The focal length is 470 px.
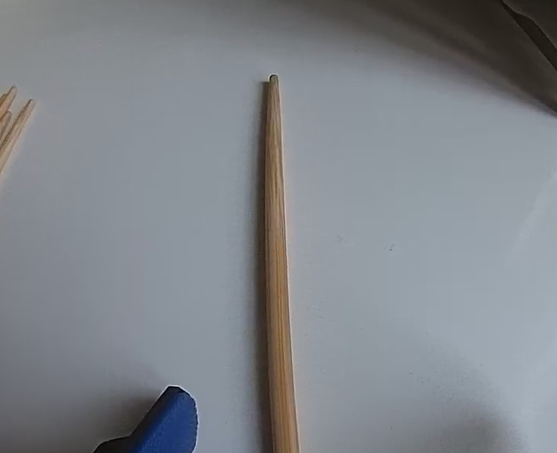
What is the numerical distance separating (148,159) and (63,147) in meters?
0.05

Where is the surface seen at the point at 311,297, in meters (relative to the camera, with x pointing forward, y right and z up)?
(0.140, 0.010, -0.021)

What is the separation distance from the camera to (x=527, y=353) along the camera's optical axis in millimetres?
123

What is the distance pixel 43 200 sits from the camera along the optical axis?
0.574ft

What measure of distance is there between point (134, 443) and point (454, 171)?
14.9 cm

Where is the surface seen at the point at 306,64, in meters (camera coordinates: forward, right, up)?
(0.229, 0.012, 0.083)

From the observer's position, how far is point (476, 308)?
0.13 metres

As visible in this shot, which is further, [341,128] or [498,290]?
[341,128]

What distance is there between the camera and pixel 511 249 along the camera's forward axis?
0.15 meters

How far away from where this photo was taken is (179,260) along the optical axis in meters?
0.15

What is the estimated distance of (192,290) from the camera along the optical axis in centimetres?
14.4

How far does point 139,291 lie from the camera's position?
14.5 centimetres

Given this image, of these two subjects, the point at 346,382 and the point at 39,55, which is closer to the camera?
the point at 346,382

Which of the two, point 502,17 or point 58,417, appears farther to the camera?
point 502,17

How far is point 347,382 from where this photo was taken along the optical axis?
122 mm

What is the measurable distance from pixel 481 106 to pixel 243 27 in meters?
0.14

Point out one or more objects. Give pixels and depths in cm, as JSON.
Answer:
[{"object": "single chopstick", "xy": [281, 281], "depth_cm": 14.2}]

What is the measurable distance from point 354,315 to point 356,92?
118 mm
